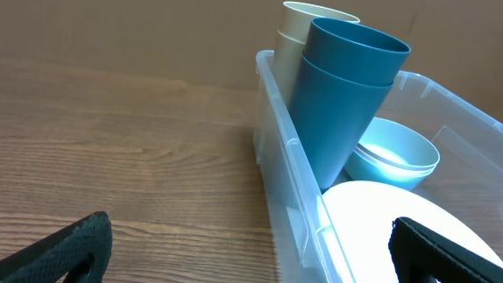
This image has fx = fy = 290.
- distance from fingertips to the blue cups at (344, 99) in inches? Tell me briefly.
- It's 7.2 inches.
